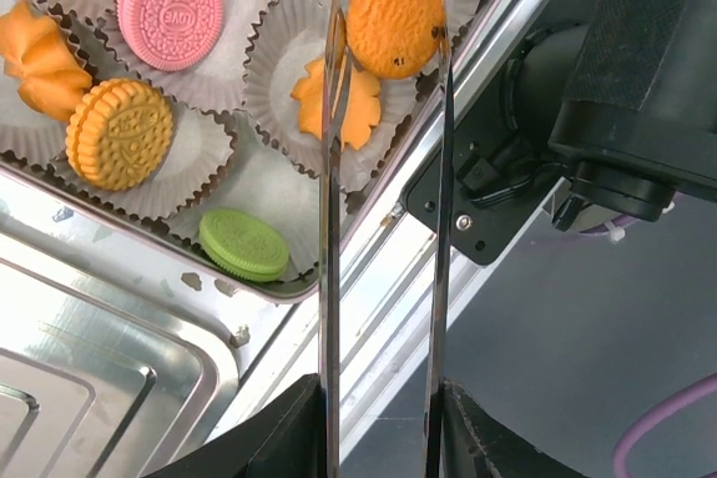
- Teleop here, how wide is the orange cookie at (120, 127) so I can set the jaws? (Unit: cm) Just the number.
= 4.1
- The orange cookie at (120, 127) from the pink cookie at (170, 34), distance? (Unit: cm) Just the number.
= 4.3
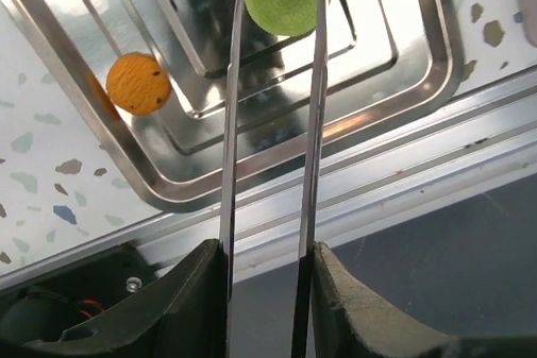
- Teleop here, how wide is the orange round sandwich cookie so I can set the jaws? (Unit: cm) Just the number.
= 4.1
